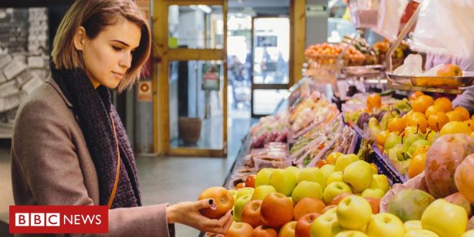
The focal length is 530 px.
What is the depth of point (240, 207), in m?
2.236
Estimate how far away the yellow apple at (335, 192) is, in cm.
203.7
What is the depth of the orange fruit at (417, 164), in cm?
206.2
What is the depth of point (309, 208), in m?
1.932
